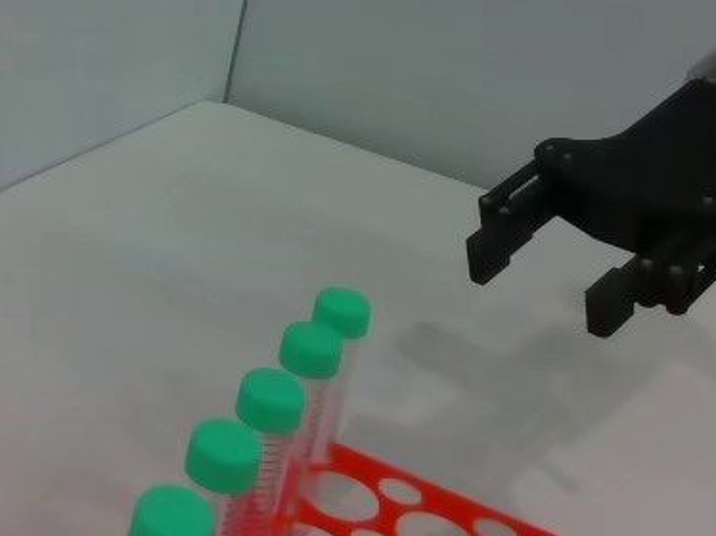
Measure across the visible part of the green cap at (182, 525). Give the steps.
Actual span: about 2.0 cm
Endpoints: (131, 525), (213, 525)
Span in pixels = 213 - 131 = 82 px
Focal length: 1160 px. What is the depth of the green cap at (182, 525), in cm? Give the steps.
Distance from the camera = focal length * actual span / span in pixels = 1160 * 2.0 / 82 = 28.3 cm
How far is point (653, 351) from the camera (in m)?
0.719
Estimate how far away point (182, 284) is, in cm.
67.2
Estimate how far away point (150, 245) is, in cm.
71.0
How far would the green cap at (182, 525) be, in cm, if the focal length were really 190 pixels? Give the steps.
Distance from the camera = focal length * actual span / span in pixels = 190 * 2.0 / 82 = 4.6 cm
